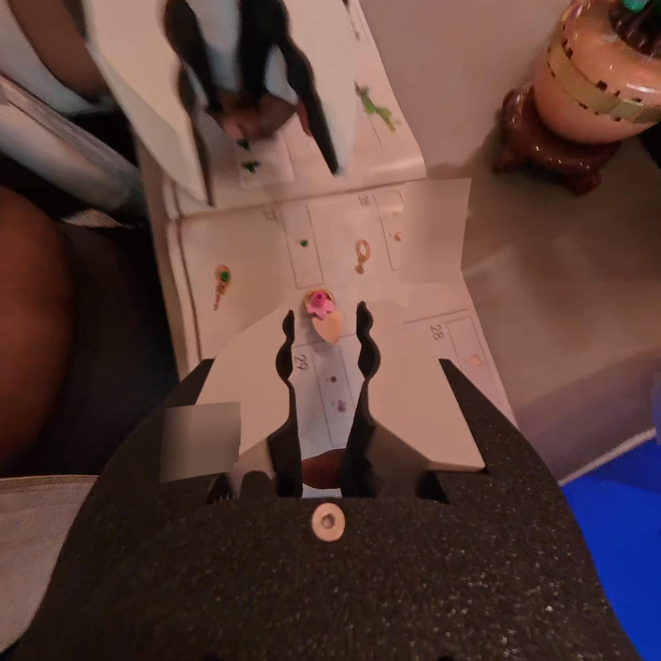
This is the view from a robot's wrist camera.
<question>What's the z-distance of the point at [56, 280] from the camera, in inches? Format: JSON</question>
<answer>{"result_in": 7.1}</answer>
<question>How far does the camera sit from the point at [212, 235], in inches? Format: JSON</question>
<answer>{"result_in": 6.9}</answer>
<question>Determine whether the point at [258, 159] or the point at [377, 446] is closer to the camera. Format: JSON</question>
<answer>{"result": "point at [377, 446]"}</answer>
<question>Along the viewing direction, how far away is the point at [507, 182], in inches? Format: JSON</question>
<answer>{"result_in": 8.0}</answer>
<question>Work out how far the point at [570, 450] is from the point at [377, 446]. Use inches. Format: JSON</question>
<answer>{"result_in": 6.3}</answer>
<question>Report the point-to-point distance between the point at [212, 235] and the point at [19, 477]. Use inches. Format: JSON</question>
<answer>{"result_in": 6.9}</answer>
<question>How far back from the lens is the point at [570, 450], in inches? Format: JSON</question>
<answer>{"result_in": 6.3}</answer>
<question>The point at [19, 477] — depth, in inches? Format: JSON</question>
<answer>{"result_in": 6.1}</answer>
